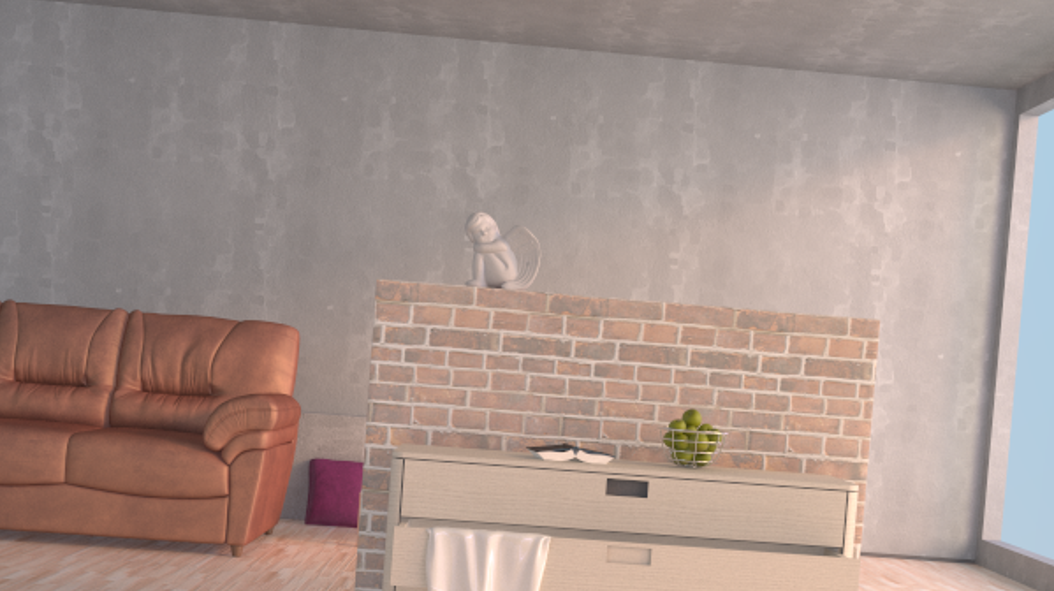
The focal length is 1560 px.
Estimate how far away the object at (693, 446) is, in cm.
416.0
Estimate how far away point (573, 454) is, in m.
4.058
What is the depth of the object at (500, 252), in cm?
441.2
